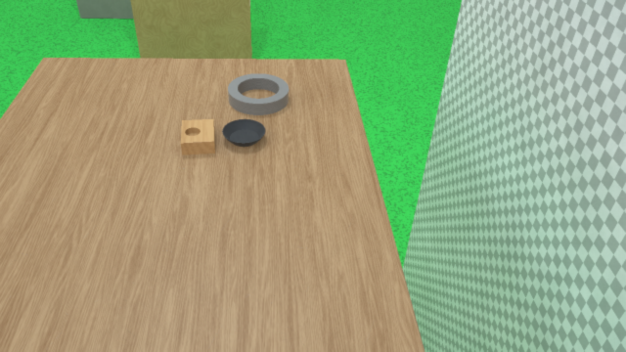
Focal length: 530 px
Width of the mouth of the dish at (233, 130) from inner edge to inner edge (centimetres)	6.8
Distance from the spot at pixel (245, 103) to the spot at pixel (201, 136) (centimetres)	12.3
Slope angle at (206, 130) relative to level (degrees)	0
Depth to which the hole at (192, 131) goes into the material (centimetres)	1.0
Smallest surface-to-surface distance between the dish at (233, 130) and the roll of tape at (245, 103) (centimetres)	4.0
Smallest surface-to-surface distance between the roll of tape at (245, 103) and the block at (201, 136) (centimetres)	7.2
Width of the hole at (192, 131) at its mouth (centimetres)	2.4
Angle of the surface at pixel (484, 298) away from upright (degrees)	0
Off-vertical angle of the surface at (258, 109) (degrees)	1
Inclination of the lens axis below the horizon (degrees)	39
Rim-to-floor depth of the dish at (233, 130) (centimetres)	1.4
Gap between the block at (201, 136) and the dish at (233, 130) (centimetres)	1.3
